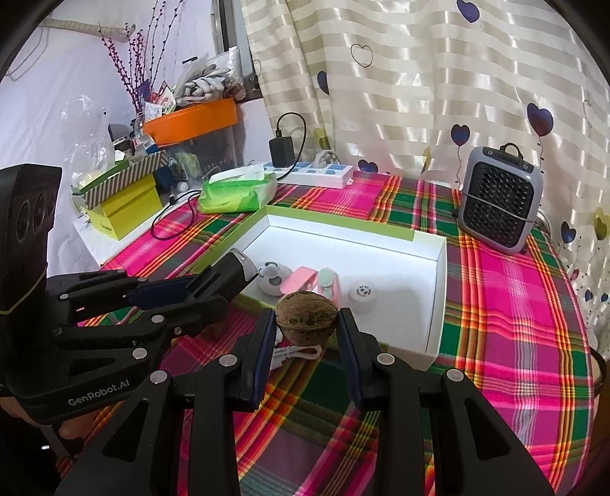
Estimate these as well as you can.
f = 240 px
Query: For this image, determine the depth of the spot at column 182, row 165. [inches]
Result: approximately 20.7 inches
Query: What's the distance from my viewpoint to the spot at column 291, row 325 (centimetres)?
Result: approximately 10.9 centimetres
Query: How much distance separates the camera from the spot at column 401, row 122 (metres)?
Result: approximately 0.384 metres
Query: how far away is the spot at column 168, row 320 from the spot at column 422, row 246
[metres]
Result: approximately 0.256 metres
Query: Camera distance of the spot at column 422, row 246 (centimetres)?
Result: approximately 24.7 centimetres
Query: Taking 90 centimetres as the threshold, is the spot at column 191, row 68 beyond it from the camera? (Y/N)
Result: N
